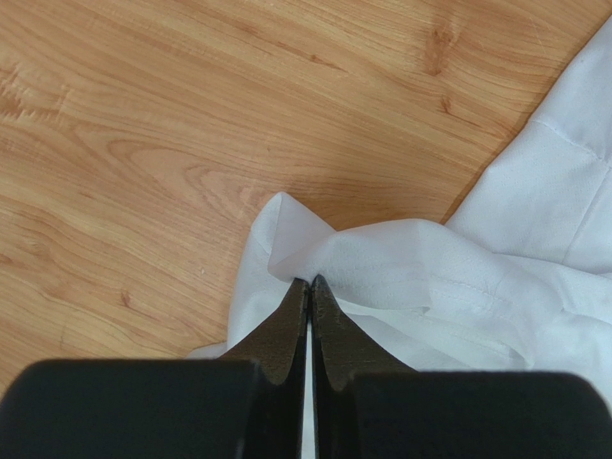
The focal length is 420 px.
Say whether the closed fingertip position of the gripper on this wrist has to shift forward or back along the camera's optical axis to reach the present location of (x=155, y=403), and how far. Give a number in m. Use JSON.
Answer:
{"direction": "back", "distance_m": 0.118}

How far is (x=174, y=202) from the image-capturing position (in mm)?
228

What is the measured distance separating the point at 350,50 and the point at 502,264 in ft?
0.47

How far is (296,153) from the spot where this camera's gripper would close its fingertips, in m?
0.10

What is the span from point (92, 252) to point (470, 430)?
238 millimetres

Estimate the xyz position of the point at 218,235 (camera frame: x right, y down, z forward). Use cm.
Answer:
(-4.8, 0.3, 23.0)

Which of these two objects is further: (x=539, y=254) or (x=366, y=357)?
(x=539, y=254)

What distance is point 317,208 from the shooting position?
23.0 centimetres

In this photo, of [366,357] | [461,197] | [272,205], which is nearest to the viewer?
[366,357]

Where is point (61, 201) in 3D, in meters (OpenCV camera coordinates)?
(-0.134, -0.015, 0.226)

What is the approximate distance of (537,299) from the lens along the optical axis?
22.8 centimetres

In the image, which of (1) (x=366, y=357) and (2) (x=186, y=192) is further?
(2) (x=186, y=192)

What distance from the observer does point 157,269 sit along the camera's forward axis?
231 mm

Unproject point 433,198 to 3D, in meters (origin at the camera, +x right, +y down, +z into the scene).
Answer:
(0.071, -0.017, 0.231)

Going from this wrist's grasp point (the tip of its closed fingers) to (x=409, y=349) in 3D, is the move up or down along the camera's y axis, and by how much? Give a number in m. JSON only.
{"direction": "down", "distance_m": 0.049}

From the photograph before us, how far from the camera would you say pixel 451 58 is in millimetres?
225

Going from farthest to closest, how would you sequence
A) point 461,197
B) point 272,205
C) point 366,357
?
1. point 461,197
2. point 272,205
3. point 366,357

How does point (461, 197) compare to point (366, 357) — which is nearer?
point (366, 357)

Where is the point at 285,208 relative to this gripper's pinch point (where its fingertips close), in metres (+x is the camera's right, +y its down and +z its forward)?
(-0.012, -0.031, 0.062)

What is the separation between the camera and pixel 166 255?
0.23 metres

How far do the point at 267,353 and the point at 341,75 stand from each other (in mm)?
181

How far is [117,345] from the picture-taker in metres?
0.23

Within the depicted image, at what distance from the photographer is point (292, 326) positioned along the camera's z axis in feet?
0.32

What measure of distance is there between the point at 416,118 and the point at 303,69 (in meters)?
0.07

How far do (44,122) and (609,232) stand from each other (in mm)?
320

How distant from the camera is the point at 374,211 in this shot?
23.2 centimetres

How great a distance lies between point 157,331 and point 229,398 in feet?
0.73
